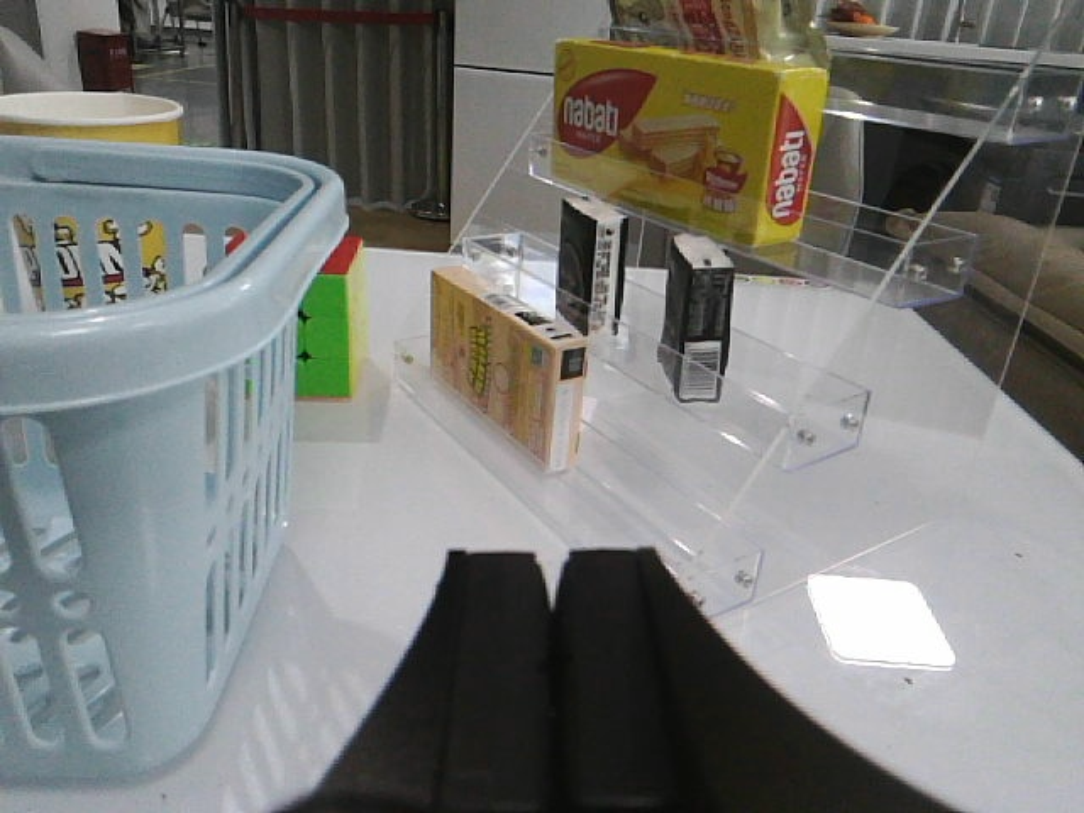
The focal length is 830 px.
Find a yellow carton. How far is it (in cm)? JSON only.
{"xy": [702, 139], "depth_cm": 46.4}
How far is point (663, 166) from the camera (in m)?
0.49
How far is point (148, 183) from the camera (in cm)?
38.2
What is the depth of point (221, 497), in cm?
28.1
